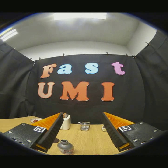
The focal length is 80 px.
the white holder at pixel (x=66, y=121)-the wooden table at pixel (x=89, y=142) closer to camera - The wooden table.
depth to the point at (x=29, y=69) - 1078 millimetres.
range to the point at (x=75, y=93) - 938 millimetres.
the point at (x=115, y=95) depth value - 876 millimetres.
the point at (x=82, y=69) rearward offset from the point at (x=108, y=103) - 153 millimetres.
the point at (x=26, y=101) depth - 909 millimetres.
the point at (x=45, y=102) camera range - 957 millimetres.
